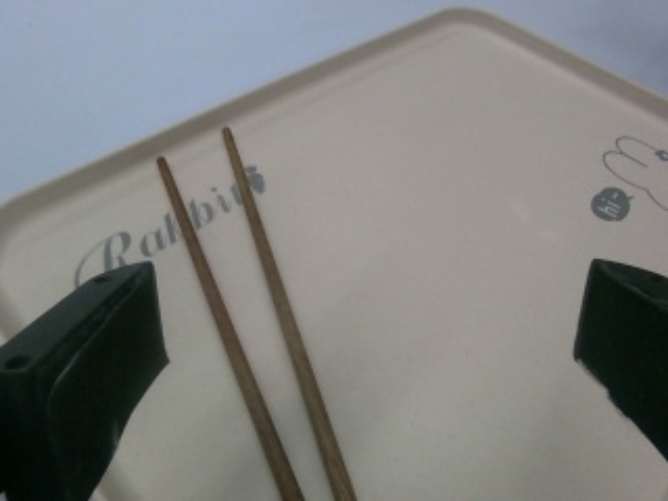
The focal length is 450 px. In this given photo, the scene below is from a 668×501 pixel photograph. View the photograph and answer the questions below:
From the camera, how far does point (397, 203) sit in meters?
0.229

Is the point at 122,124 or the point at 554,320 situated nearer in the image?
the point at 554,320

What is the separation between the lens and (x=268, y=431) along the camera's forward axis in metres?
0.154

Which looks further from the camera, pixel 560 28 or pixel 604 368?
pixel 560 28

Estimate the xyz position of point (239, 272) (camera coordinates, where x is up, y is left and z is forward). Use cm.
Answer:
(-0.9, 4.1, 19.3)

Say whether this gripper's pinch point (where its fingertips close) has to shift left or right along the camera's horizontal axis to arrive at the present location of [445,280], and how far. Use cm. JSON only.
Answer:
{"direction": "right", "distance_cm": 4.3}

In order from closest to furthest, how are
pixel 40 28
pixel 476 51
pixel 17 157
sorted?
pixel 17 157 < pixel 40 28 < pixel 476 51

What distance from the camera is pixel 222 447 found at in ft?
0.493

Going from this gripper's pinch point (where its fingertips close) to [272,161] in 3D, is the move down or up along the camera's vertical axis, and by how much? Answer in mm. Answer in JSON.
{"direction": "up", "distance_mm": 54}

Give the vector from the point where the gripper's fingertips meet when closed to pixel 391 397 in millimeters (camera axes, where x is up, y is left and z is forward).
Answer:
(-47, -15, 55)

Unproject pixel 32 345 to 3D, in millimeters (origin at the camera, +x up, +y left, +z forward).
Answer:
(-13, 42, 62)

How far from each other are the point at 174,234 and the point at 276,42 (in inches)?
7.13

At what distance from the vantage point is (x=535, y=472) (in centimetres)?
15.9

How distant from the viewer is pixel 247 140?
244mm

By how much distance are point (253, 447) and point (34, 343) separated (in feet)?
0.345

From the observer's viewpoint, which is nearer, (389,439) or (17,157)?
(389,439)

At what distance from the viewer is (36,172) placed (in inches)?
8.49

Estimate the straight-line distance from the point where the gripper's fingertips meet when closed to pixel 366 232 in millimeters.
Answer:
103

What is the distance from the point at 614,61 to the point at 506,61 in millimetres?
97

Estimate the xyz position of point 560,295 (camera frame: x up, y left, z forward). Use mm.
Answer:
(-20, -102, 207)

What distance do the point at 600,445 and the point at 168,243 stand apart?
0.189m

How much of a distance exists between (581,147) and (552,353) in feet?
0.495

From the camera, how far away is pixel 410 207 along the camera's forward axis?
0.751 feet

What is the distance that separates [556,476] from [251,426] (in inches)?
4.23

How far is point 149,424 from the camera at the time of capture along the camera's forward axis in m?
0.151

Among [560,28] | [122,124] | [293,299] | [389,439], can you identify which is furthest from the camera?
[560,28]

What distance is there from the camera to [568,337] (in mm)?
194
